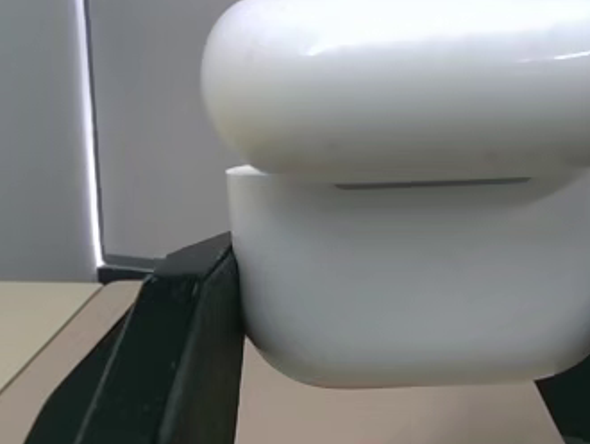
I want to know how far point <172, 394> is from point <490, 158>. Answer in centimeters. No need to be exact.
4 cm or so.
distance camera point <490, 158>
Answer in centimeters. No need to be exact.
The depth is 7 cm.
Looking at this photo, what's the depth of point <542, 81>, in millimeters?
It's roughly 69 mm from the lens.
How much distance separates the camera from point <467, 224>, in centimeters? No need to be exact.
It's about 8 cm away.
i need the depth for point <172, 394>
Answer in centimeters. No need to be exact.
7 cm, roughly.
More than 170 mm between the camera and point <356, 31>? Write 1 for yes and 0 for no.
0
